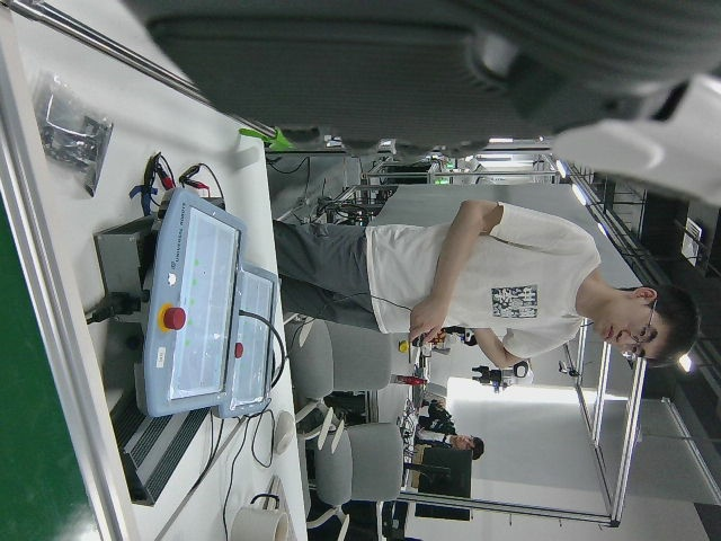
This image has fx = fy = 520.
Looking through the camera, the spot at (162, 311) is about 26 inches away.
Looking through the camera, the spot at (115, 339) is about 27 inches away.
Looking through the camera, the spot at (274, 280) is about 43 inches away.
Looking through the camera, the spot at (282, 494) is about 52 inches away.
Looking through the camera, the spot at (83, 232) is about 25 inches away.
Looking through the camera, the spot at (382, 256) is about 55 inches away.
